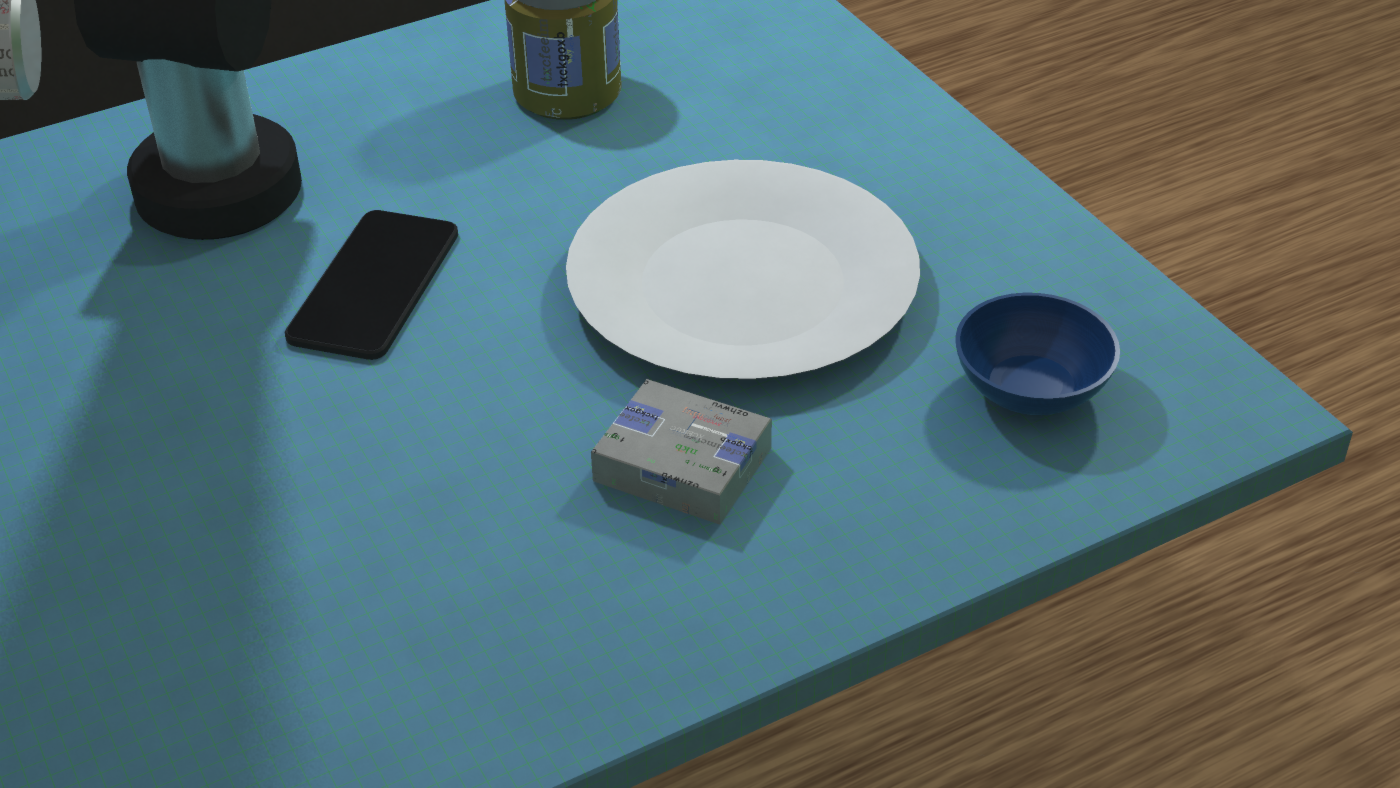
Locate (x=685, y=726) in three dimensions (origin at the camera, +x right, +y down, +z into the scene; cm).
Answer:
(-0.8, 18.4, 104.4)

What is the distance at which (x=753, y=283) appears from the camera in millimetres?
1327

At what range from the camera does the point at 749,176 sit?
140.2 centimetres

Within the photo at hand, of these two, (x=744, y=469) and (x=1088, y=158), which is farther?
(x=1088, y=158)

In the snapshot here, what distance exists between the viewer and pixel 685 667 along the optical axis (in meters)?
1.075

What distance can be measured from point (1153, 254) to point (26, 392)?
64.06 inches

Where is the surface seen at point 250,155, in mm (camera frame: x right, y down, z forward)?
(-329, -175, 1383)

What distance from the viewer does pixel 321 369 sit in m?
1.271

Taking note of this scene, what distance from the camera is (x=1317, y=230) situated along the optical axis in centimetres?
252.4

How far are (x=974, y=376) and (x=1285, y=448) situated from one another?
0.203 meters

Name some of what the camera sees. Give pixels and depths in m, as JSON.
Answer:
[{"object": "plate", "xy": [743, 269], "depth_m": 1.339}, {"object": "box", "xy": [682, 451], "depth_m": 1.168}]

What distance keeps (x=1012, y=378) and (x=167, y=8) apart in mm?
616

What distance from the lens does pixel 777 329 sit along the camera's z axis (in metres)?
1.290

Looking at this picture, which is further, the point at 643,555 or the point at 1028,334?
the point at 1028,334

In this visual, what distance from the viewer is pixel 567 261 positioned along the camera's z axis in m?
1.322

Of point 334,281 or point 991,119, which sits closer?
point 334,281

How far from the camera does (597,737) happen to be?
3.409ft

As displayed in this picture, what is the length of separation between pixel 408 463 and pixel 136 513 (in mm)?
170
